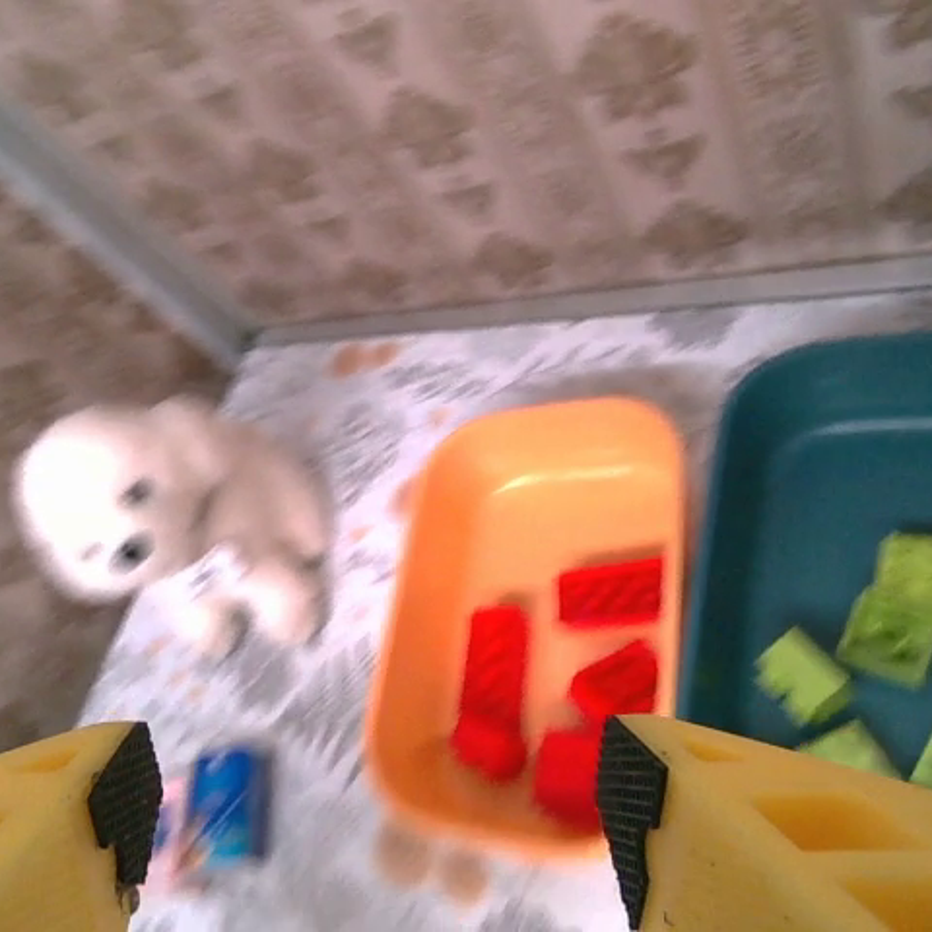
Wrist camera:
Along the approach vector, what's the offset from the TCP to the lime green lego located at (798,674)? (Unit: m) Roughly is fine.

roughly 0.20 meters

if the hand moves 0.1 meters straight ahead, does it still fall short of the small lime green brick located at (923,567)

yes

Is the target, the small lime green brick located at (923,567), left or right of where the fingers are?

right

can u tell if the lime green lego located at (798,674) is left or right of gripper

right

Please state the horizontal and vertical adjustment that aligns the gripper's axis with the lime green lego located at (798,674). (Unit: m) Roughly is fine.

0.20 meters right and 0.16 meters down

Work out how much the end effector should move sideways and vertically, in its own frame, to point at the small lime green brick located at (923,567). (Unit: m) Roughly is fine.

0.26 meters right and 0.12 meters down

